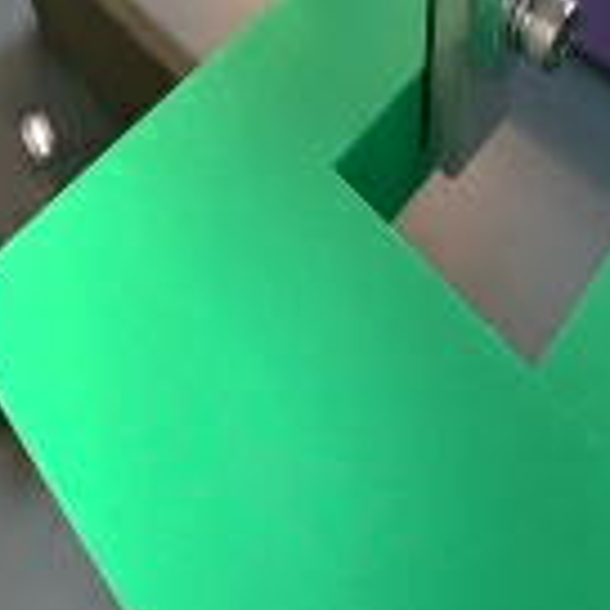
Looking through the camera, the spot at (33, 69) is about 25.6 cm away.
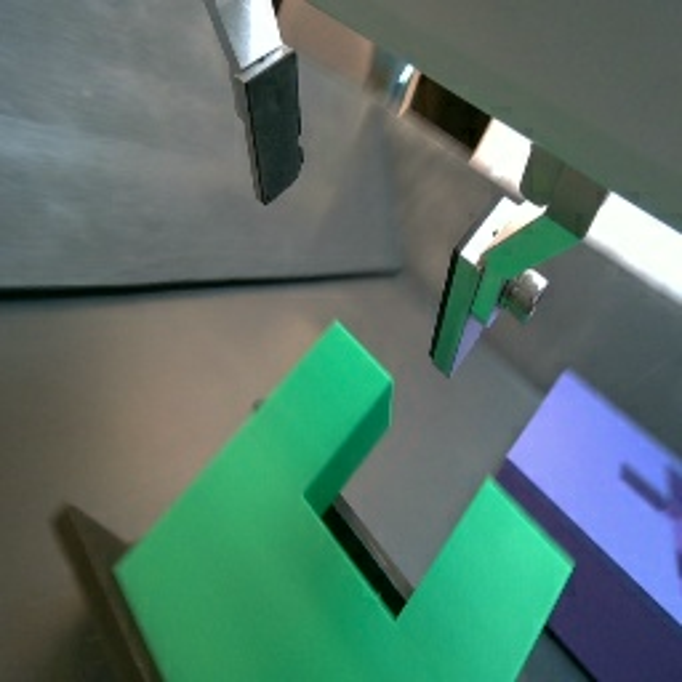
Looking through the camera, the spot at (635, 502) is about 27.7 cm away.
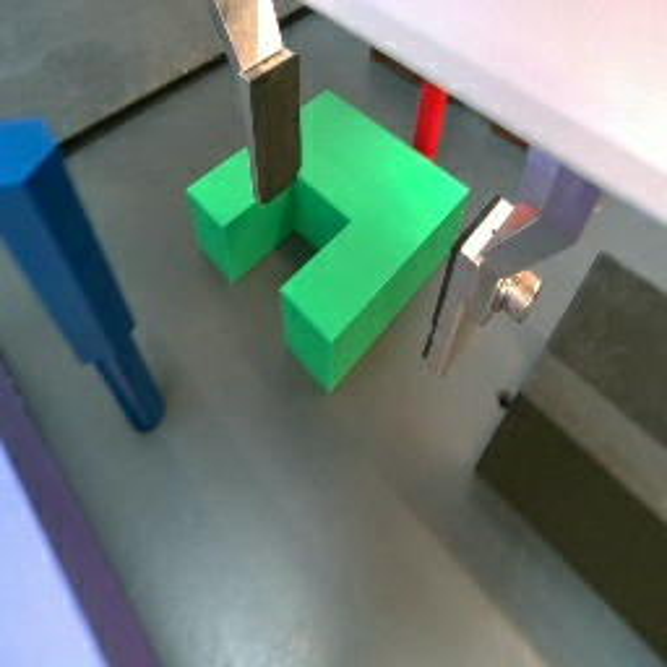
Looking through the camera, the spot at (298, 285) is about 17.2 cm away.
